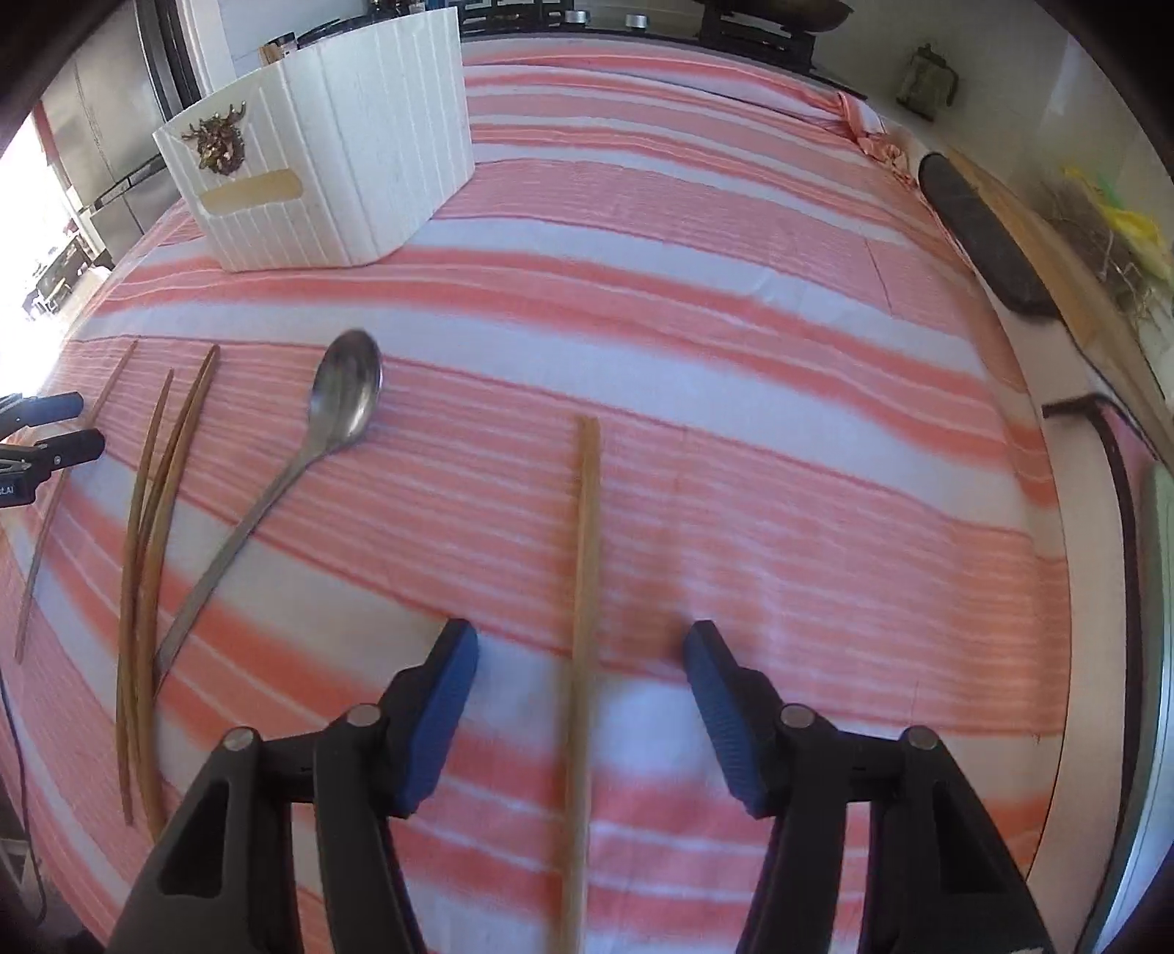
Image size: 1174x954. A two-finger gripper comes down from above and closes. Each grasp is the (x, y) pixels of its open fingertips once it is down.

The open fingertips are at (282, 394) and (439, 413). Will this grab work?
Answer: Yes

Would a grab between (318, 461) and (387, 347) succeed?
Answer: No

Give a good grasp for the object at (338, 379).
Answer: [[310, 382], [405, 422]]

